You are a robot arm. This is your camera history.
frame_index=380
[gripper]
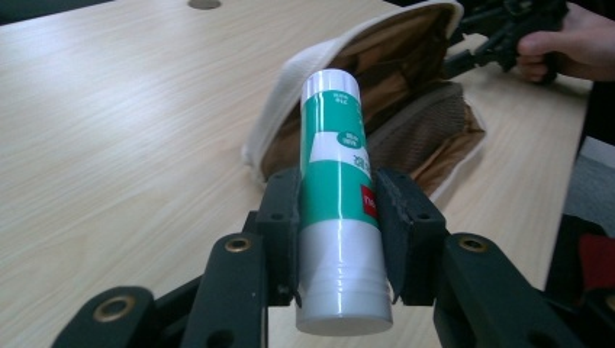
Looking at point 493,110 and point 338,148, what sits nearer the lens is point 338,148.
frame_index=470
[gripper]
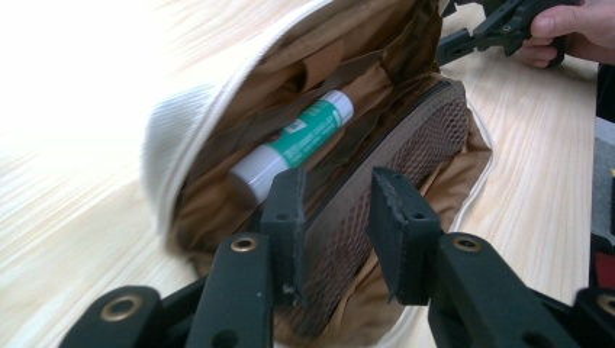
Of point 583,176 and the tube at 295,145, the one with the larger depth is point 583,176.
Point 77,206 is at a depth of 180 mm.
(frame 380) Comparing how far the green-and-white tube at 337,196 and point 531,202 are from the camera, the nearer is the green-and-white tube at 337,196.
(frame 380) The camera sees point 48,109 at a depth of 288 mm.
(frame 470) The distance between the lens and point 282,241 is 76 mm.
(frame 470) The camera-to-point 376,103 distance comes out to 248 mm.
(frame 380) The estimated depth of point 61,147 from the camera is 258 mm.
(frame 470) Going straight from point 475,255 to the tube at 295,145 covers 136 mm.
